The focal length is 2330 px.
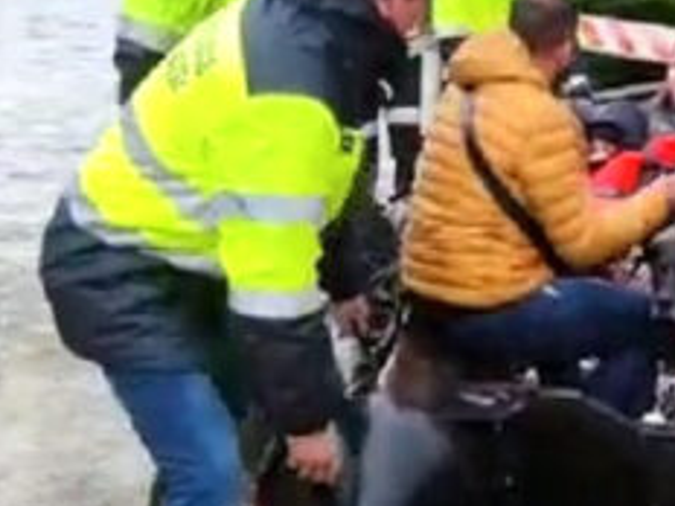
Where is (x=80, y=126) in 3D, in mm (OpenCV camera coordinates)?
(-1312, -649, 12124)

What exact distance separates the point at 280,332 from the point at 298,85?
1.28ft

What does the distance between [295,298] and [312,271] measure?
0.06 m

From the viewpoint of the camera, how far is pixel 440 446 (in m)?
4.72

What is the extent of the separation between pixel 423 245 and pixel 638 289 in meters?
0.60

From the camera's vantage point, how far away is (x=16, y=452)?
6007mm

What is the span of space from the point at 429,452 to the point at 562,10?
173 cm

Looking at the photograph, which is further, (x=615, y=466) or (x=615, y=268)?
(x=615, y=268)

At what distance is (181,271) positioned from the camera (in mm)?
3950

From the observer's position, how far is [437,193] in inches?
207

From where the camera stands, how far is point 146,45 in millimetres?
5248

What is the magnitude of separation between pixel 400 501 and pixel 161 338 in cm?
86

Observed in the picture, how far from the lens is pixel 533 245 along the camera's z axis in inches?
206

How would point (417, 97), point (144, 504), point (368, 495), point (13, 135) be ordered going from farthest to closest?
point (13, 135) → point (417, 97) → point (144, 504) → point (368, 495)

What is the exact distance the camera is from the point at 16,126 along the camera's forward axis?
39.1 feet

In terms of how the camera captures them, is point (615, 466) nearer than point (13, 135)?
Yes

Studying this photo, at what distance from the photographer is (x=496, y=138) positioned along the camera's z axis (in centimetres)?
515

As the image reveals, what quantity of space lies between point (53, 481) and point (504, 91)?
152 cm

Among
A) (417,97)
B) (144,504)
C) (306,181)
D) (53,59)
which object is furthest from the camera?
(53,59)

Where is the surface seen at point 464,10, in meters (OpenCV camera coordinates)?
(0.46, -0.89, 8.50)

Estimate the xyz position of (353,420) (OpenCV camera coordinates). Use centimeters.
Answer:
(3, 34, 477)

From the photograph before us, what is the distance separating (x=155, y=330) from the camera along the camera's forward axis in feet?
12.8
